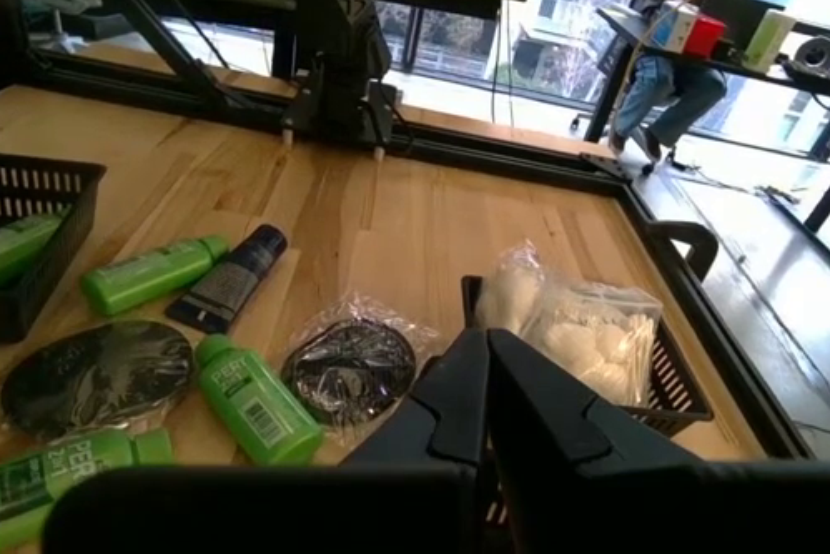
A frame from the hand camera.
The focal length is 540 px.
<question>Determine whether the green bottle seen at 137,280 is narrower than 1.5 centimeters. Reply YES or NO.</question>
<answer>NO</answer>
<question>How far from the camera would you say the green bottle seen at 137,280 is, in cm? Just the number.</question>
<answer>36.4</answer>
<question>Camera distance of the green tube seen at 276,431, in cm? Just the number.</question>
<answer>29.1</answer>
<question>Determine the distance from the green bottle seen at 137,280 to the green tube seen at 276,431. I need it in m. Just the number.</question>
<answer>0.158</answer>
